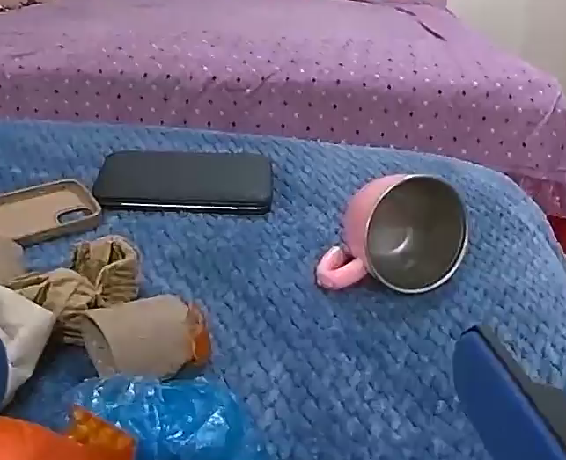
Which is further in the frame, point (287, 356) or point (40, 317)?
point (287, 356)

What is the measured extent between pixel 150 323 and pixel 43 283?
67mm

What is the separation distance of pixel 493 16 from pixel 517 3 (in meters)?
0.131

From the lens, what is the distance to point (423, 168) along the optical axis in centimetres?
50.7

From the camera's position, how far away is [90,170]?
1.564ft

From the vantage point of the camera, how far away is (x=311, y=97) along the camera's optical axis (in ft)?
3.391

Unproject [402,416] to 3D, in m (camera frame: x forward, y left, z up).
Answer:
(0.265, -0.063, -0.097)

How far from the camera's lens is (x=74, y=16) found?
5.104 ft

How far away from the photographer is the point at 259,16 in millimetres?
1574

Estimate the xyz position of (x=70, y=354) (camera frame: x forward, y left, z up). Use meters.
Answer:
(0.285, 0.117, -0.073)

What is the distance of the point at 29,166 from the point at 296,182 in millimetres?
253

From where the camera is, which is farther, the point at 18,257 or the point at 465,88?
the point at 465,88

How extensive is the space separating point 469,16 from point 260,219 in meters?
2.128

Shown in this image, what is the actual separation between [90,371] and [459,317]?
0.222 meters

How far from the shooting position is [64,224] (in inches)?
15.37

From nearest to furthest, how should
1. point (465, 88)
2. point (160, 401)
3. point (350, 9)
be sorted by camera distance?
point (160, 401) → point (465, 88) → point (350, 9)

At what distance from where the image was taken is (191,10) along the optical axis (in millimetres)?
1681

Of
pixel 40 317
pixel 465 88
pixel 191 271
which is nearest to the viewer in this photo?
pixel 40 317

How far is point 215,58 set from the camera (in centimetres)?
107.3

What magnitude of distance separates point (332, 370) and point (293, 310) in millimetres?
55

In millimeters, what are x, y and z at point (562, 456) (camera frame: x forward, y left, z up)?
(73, -45, -37)

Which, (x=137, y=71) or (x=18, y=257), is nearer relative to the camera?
(x=18, y=257)

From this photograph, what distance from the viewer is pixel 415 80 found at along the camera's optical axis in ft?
3.341
